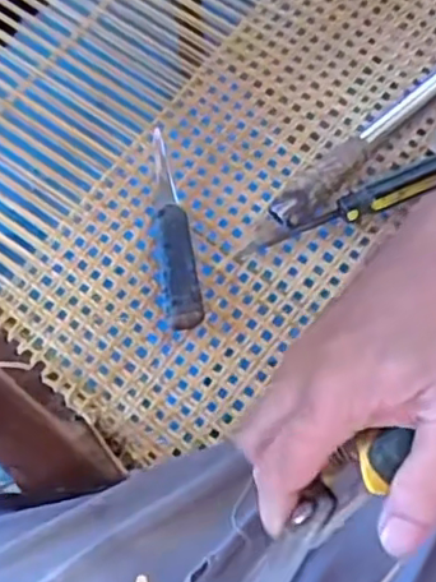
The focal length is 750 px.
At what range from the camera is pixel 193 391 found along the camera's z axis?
0.509 meters

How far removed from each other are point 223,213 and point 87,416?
6.84 inches

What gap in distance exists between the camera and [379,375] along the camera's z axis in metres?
0.303

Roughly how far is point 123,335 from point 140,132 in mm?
161

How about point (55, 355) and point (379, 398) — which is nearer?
point (379, 398)

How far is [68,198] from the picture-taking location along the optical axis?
1.815 feet

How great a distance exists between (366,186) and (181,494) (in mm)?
256

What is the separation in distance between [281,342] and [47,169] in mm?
217

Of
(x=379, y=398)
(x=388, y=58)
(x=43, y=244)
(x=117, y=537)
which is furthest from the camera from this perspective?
(x=388, y=58)

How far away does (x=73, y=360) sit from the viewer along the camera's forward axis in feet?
1.695

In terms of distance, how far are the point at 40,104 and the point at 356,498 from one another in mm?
397

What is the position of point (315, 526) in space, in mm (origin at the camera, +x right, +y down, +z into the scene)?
(40, 97, 315)

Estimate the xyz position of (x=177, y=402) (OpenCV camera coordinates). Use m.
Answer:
(-0.027, 0.075, 0.506)

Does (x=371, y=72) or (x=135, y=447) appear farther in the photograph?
(x=371, y=72)

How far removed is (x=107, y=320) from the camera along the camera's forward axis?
1.728ft

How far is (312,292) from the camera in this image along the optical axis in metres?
0.532

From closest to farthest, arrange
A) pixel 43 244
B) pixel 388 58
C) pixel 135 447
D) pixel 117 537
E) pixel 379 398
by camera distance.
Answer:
pixel 379 398 → pixel 117 537 → pixel 135 447 → pixel 43 244 → pixel 388 58

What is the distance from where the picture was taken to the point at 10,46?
593 millimetres

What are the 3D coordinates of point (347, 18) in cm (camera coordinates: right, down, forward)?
(10.7, -22.4, 61.4)

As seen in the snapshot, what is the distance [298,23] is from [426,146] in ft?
0.486

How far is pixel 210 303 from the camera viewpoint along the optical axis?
52.8cm

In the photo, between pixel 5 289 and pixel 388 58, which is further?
pixel 388 58

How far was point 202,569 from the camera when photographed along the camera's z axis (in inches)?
14.87
